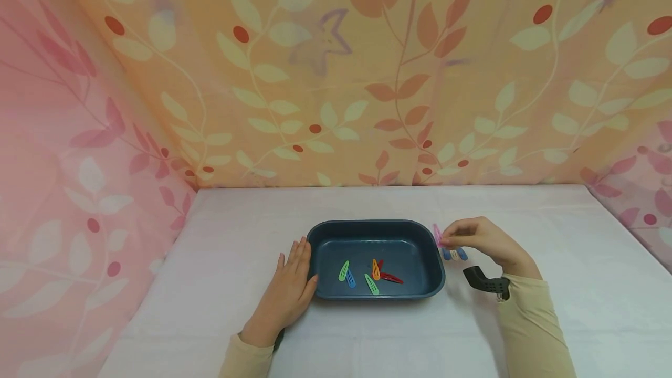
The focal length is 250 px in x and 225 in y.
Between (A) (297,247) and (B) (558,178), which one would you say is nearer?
(A) (297,247)

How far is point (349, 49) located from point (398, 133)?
0.690 feet

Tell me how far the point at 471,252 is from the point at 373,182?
282 millimetres

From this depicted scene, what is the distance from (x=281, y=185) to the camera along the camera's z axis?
25.84 inches

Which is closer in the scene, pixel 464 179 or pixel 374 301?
pixel 374 301

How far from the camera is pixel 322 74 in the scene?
41.2 cm

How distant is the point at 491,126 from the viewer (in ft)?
1.660

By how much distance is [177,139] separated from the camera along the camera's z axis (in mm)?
517

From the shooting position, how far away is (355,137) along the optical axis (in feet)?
1.713

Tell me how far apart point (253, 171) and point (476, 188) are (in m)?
0.583

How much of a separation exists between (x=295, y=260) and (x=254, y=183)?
0.988 ft

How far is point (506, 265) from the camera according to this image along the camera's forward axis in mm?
375

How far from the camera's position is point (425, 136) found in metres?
0.533

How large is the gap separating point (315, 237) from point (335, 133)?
0.238 meters

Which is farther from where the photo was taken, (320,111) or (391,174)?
(391,174)

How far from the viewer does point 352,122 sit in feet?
1.623

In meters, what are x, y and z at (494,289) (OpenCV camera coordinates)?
(0.236, 0.167, 0.370)

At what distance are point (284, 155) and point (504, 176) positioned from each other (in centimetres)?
55.0

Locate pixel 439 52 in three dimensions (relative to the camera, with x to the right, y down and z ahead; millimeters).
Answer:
(162, -239, 388)

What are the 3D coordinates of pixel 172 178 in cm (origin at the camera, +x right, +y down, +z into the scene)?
(-36.5, -2.7, 54.7)

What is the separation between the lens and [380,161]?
59.0 centimetres

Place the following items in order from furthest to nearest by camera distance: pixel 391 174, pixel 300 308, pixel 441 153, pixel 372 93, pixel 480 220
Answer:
1. pixel 391 174
2. pixel 441 153
3. pixel 372 93
4. pixel 480 220
5. pixel 300 308

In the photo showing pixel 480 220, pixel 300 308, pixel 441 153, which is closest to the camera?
pixel 300 308
